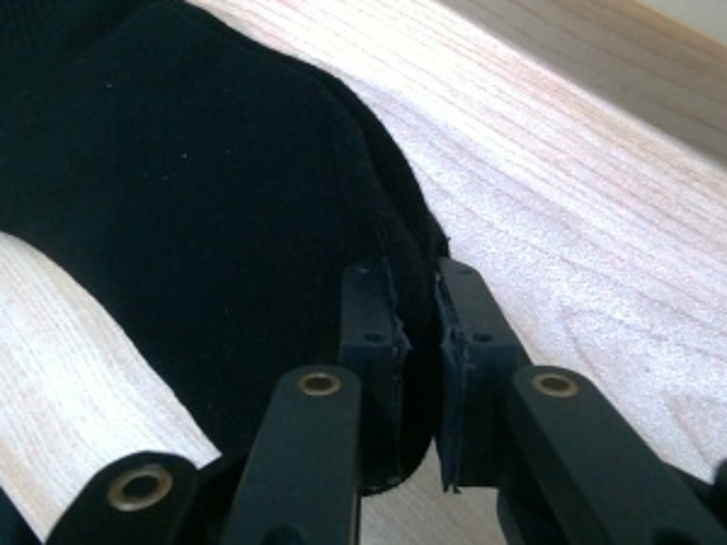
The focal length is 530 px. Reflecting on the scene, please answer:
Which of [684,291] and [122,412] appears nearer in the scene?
[684,291]

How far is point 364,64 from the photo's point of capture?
0.143 m

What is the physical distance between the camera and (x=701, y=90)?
0.122m

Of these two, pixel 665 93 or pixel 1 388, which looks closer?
pixel 665 93

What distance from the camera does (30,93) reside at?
0.161 meters

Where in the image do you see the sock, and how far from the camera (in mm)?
[153,158], 144 mm

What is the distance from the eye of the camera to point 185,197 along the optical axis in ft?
0.451

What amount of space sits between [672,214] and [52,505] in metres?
0.174

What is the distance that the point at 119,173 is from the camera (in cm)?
14.7

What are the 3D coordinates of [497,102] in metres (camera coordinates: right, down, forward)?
(0.034, -0.043, 0.133)

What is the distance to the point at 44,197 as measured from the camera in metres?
0.154

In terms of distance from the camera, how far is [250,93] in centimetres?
13.9

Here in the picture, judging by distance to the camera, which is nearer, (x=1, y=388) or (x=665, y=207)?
(x=665, y=207)

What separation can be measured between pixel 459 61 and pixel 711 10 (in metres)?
0.056

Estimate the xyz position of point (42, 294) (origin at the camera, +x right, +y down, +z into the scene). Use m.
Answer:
(-0.095, 0.006, 0.155)

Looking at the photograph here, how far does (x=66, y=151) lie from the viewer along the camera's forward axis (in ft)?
0.507

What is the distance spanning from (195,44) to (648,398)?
148 millimetres

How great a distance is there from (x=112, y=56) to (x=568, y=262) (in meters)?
0.142
